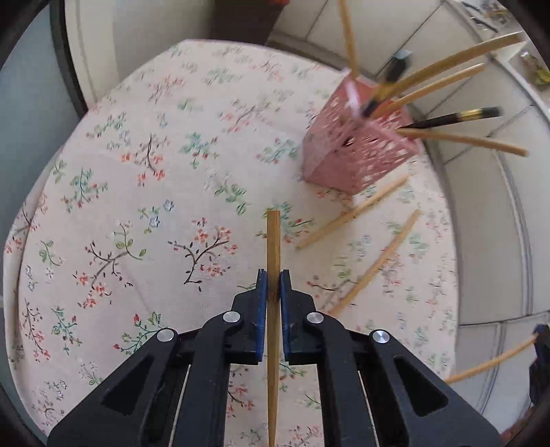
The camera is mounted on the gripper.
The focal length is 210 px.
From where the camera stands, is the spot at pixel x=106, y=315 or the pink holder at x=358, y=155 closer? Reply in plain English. the spot at pixel x=106, y=315
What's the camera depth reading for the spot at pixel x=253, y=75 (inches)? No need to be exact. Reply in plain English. The camera is 9 in from the spot at pixel x=253, y=75.
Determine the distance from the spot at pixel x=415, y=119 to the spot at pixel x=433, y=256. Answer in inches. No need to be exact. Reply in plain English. About 45 in.
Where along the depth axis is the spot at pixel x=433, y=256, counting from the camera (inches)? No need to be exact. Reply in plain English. That's 9 in.
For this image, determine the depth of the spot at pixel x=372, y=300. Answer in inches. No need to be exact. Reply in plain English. About 7 in from the camera.
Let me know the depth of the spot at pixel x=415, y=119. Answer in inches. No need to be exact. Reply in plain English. Depth: 37 in.
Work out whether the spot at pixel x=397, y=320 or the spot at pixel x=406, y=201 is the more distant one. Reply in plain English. The more distant is the spot at pixel x=406, y=201.
